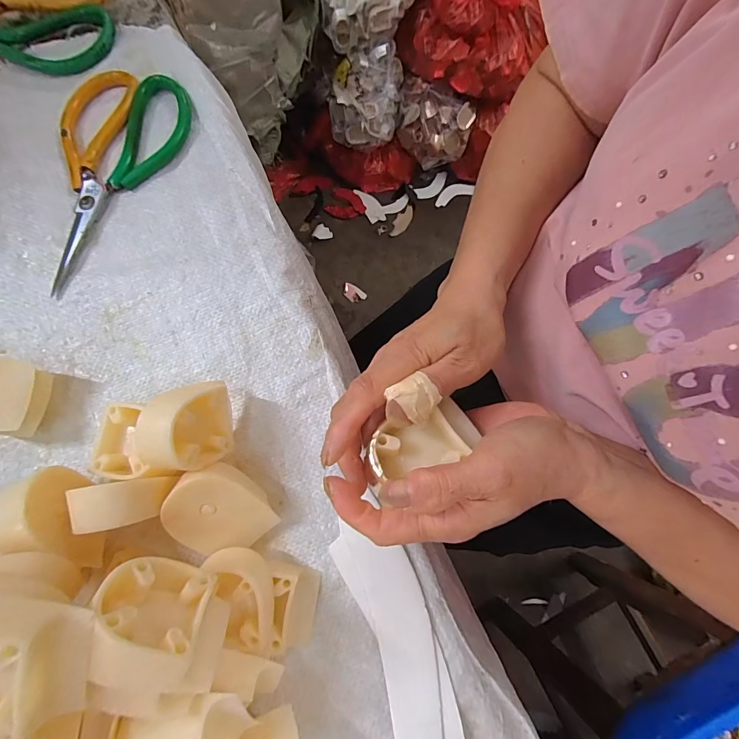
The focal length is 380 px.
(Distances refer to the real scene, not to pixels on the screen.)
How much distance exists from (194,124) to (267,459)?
0.280 metres

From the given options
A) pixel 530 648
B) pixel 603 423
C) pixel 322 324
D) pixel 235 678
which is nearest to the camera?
pixel 235 678

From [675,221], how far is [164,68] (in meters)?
0.390

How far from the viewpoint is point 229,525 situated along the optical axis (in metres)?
0.234

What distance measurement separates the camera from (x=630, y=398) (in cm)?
19.4

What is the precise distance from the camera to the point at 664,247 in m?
0.171

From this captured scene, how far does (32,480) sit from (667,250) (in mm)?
342

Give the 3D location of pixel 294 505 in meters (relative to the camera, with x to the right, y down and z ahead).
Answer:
(-0.051, 0.093, 0.258)

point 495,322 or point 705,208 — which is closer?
point 705,208

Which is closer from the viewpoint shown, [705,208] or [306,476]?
[705,208]

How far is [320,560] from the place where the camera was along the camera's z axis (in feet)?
0.826

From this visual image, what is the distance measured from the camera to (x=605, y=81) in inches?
8.73

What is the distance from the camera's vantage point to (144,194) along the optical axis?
0.303 meters

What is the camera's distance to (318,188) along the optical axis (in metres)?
1.077

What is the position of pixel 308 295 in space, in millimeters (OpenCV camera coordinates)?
(-48, -58, 295)

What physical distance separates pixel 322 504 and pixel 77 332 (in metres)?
0.224

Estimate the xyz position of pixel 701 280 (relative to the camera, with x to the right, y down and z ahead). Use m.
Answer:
(0.148, -0.040, 0.168)

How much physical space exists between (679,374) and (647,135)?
0.112 m

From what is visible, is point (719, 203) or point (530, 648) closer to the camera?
point (719, 203)

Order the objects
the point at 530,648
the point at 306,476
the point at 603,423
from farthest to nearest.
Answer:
the point at 530,648, the point at 306,476, the point at 603,423

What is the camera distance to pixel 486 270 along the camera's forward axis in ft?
0.773

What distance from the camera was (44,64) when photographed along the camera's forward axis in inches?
12.44

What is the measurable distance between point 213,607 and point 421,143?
107.9 centimetres
